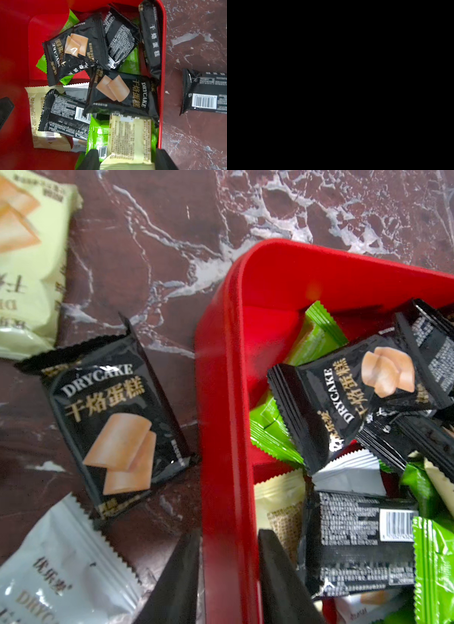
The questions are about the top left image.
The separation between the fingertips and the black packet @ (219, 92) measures 13.3 centimeters.
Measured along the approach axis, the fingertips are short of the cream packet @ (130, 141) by 3.7 centimeters.
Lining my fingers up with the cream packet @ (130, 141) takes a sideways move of 0.3 centimeters to the right.
